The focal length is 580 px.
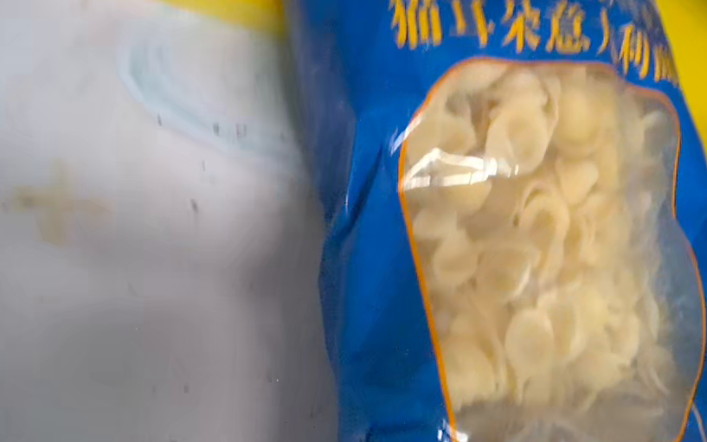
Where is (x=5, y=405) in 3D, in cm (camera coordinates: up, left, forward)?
(-4.7, 9.3, 16.0)

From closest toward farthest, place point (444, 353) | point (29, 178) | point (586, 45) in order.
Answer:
1. point (444, 353)
2. point (29, 178)
3. point (586, 45)

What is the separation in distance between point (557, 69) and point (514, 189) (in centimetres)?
4.6

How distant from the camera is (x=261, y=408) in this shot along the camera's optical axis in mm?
183

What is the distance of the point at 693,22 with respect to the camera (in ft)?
1.117

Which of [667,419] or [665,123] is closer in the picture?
[667,419]

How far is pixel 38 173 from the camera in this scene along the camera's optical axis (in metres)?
0.186

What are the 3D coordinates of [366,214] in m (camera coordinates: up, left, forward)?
(0.000, -0.004, 0.175)

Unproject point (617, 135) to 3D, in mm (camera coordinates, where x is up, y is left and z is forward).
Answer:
(27, -95, 207)

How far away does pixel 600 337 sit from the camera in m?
0.179

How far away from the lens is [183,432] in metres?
0.173

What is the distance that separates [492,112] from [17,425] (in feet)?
0.535

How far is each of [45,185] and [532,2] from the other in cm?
16.7

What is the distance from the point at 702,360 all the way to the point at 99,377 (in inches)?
7.75

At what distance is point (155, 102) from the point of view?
8.18 inches

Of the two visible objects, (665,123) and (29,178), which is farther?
(665,123)

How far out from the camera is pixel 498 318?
17.1 cm

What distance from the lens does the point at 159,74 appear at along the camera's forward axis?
0.696 ft

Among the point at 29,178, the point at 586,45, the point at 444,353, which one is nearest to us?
the point at 444,353

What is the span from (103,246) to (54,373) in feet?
0.124

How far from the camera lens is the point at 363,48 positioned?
18.8cm
